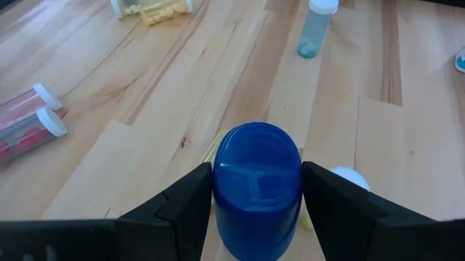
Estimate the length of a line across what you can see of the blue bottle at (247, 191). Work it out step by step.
Physical size ≈ 3.6 cm
Endpoints: (213, 191), (301, 191)
Size in pixels = 301 − 213 = 88 px
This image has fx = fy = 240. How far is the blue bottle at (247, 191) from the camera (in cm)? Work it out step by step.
Distance = focal length × physical size / size in pixels = 240 × 3.6 / 88 = 9.8 cm
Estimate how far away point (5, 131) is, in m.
0.193
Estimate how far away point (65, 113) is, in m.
0.222
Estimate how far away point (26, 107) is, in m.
0.200
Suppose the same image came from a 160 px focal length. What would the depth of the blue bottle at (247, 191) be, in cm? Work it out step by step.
Distance = focal length × physical size / size in pixels = 160 × 3.6 / 88 = 6.5 cm
